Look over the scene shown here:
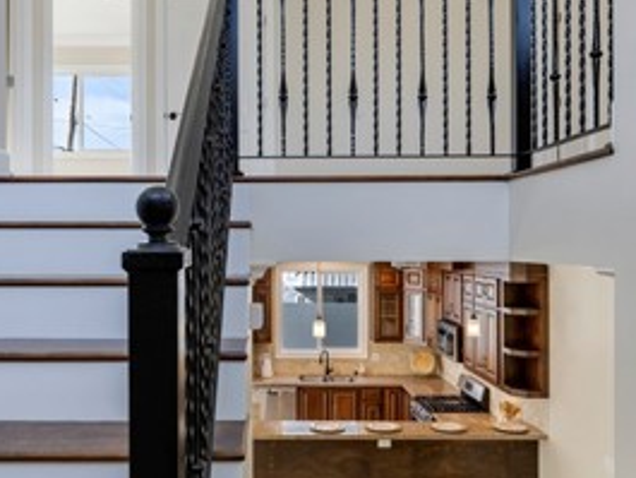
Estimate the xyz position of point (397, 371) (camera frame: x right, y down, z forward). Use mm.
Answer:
(907, 1560, 8777)

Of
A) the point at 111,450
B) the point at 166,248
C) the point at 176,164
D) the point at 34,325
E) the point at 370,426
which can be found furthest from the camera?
the point at 370,426

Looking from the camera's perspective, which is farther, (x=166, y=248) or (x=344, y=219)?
(x=344, y=219)

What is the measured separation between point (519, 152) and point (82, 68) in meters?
6.65

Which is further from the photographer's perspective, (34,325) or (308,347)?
(308,347)

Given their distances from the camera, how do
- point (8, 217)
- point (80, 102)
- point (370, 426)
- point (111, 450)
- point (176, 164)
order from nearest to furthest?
point (176, 164) → point (111, 450) → point (8, 217) → point (370, 426) → point (80, 102)

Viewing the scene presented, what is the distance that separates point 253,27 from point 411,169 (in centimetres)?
178

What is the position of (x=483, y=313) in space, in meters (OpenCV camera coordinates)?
(1.43, 0.65, 6.57)

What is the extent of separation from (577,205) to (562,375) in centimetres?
342

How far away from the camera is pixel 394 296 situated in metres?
8.91

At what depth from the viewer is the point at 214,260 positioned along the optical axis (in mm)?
1633

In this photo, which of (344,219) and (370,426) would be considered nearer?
(344,219)

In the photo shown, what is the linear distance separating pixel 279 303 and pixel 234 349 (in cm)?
690

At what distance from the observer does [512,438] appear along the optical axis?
6.05 metres

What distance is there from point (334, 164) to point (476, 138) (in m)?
1.20

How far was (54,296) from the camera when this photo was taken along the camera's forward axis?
214 centimetres

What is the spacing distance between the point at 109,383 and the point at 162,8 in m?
4.80

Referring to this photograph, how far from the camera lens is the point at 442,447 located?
5.98 m

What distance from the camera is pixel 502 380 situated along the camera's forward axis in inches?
242

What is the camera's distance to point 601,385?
5.03 meters

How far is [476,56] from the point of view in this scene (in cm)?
651

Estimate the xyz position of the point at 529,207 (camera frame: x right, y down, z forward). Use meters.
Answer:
(0.84, -0.13, 3.03)

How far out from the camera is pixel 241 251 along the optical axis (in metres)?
2.49
